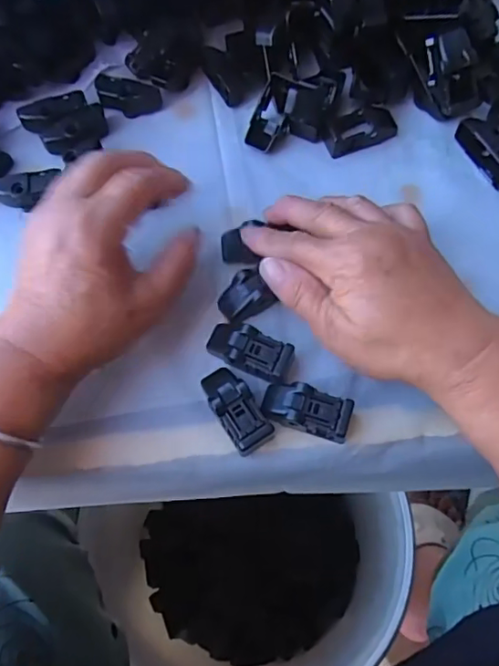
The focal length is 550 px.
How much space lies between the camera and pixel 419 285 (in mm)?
278

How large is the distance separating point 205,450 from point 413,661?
24.7 centimetres

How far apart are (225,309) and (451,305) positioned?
0.424 feet

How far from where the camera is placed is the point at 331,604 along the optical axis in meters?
0.616

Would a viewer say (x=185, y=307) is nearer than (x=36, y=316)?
No

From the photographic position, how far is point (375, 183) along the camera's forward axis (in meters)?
0.368

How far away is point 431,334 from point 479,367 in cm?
2.7

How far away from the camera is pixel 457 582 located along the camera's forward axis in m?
0.393

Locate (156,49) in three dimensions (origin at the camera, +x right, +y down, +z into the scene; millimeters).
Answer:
(-66, -201, 390)

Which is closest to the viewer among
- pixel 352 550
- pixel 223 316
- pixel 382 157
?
pixel 223 316

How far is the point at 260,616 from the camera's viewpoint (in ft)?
2.009

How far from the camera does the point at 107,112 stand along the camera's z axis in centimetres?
39.0

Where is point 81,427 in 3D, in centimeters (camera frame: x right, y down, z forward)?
(-9.4, 5.3, 31.0)

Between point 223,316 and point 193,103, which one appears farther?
point 193,103

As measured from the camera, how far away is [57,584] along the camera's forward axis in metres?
0.374

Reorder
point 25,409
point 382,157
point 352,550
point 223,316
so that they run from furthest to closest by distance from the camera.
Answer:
point 352,550, point 382,157, point 223,316, point 25,409

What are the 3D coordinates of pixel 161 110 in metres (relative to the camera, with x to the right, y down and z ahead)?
(-0.062, -0.158, 0.392)

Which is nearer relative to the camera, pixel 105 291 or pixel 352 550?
pixel 105 291

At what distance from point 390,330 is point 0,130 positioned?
30.6 centimetres

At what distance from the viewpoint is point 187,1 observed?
1.315ft

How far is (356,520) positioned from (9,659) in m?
0.436

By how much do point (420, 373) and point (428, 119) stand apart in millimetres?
210

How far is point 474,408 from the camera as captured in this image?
0.869 feet
